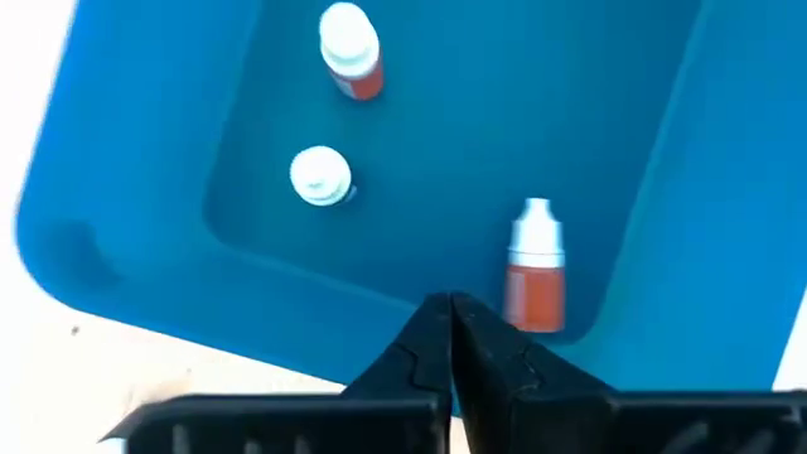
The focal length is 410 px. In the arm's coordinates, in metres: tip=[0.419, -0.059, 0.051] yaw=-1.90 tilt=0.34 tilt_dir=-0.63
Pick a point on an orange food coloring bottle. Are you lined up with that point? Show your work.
Orange food coloring bottle: at (534, 273)
Spot straight below the gripper: (420, 277)
Gap right in the picture ≈ 0.042 m
Gap up in the picture ≈ 0.002 m
Picture right, in the arm's axes = (cos(yaw), sin(yaw)) = (cos(-1.90), sin(-1.90)) = (-0.323, -0.946)
Picture up, in the arm's axes = (-sin(yaw), cos(yaw)) = (0.946, -0.323)
Move = gap right * picture right + gap up * picture up = 0.042 * (-0.323, -0.946) + 0.002 * (0.946, -0.323) = (-0.012, -0.040) m
Target = tip + move = (0.419, -0.059) + (-0.012, -0.040) = (0.407, -0.099) m
Distance to move = sqrt((-0.012)^2 + (-0.040)^2) = 0.042 m
Lined up (within 0.02 m)? 0.042 >= 0.02, so no
